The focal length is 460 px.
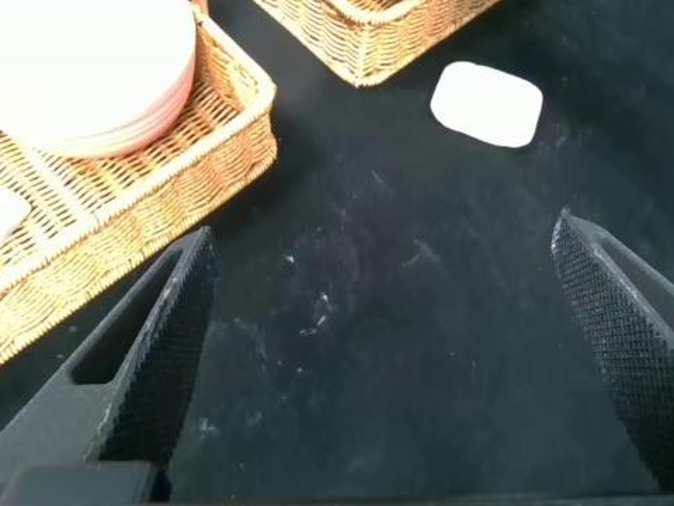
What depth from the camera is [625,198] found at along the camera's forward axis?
358 millimetres

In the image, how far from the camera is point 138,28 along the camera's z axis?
29.7 centimetres

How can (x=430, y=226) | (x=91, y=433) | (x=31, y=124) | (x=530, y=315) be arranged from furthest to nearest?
(x=430, y=226)
(x=530, y=315)
(x=31, y=124)
(x=91, y=433)

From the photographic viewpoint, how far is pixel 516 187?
1.170ft

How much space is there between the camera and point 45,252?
0.243 m

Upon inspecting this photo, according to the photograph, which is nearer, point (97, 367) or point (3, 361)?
point (97, 367)

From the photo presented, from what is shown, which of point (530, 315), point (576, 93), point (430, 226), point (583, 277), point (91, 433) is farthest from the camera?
point (576, 93)

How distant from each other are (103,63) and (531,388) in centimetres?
34.5

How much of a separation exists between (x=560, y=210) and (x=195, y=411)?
0.984 ft

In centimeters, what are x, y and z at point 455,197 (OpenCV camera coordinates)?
(9.2, -4.3, 34.9)

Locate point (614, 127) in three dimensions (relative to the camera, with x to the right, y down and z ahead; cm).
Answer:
(24.4, -11.0, 38.9)

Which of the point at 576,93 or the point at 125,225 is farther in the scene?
the point at 576,93

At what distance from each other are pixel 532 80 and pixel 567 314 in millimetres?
222

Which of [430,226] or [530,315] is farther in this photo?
[430,226]

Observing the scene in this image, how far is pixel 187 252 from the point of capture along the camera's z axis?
4.09 inches

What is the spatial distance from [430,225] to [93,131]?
0.232 m

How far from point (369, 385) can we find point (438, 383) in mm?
44

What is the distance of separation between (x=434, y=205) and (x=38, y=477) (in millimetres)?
314

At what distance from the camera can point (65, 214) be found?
316 mm

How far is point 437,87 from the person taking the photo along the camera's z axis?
38.1 cm

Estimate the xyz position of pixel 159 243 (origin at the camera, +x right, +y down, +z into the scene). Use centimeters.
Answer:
(-12.1, -0.6, 31.2)

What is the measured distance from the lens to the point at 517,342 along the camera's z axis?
30.3 centimetres

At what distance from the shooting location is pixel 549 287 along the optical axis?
32.2 cm
